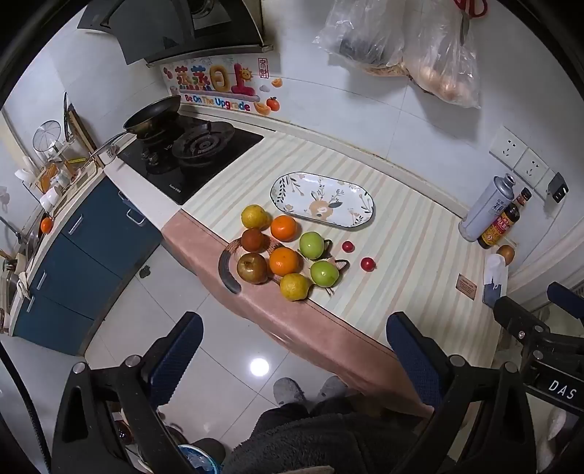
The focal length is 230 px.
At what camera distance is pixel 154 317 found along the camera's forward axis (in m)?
1.201

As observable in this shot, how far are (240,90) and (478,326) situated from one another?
112.2 cm

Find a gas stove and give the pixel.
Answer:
(197, 153)

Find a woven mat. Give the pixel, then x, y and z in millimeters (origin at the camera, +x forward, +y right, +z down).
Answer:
(228, 251), at (534, -159, 8)

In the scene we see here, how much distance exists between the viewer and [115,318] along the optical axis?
1.178 metres

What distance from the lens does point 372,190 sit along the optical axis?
2.041 ft

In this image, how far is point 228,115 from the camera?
2.787 ft

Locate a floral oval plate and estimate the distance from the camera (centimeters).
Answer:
[288,182], 62.2 centimeters

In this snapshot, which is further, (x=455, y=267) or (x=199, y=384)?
(x=199, y=384)

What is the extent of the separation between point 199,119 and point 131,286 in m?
1.225

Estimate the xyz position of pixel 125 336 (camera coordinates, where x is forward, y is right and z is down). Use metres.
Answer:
(1.124, -1.146, 0.603)

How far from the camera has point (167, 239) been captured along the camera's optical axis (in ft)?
1.876

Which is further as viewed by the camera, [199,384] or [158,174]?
[199,384]

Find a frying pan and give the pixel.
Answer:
(153, 116)

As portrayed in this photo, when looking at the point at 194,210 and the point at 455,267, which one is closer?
the point at 455,267

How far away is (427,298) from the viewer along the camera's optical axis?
459 millimetres

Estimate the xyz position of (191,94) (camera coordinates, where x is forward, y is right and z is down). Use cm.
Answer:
(86.2, -52.4, -78.7)

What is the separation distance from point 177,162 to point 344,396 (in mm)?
1264

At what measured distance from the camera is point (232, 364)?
3.546ft

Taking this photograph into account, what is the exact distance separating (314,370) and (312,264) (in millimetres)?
826

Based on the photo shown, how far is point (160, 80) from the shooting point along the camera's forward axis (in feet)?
2.747
